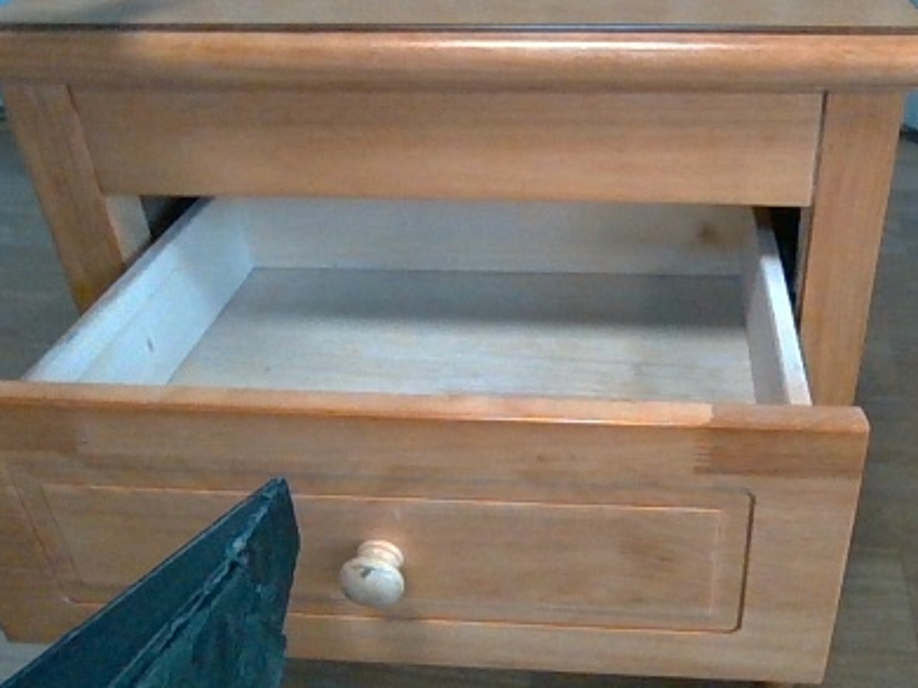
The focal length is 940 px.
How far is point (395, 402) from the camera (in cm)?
34.3
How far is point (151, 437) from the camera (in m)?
0.351
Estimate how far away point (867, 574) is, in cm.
78.1
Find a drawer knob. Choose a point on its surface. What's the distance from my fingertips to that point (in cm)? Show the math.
Where the fingertips would meet: pixel (662, 502), depth ≈ 10.0 cm
Drawer knob: pixel (369, 576), depth ≈ 35.7 cm
Forward = object depth - fingertip depth = 35.7 - 10.0 = 25.7 cm
Right of the fingertips ≈ -9.2 cm
Down from the fingertips ≈ 8.6 cm
Total distance = √(forward² + right² + down²) = √(25.7² + (-9.2)² + 8.6²) = 28.6 cm
